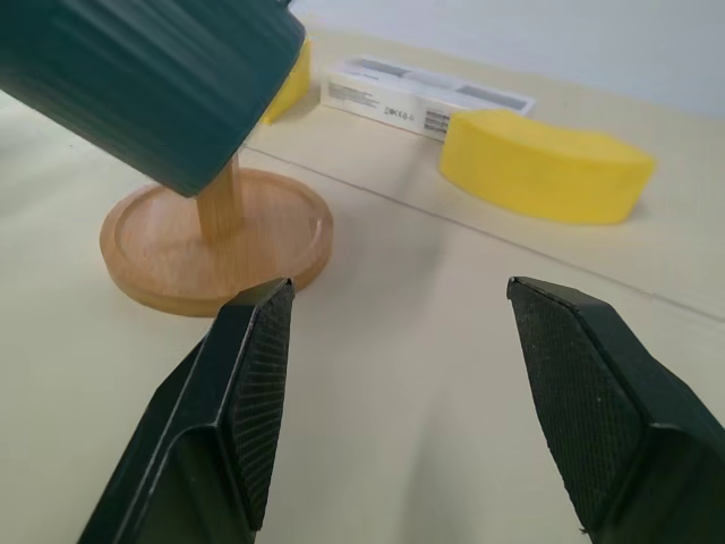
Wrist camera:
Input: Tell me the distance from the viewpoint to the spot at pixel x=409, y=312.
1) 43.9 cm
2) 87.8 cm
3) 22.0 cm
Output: 3
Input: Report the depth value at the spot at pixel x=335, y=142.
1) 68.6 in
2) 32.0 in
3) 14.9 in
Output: 3
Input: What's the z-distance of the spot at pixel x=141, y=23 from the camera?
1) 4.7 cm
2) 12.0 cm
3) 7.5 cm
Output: 2
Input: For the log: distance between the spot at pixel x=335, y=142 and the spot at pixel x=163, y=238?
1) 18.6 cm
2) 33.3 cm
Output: 1
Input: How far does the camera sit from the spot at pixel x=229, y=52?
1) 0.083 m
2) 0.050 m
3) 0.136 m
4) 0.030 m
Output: 3
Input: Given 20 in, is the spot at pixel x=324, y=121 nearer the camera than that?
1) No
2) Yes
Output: 2
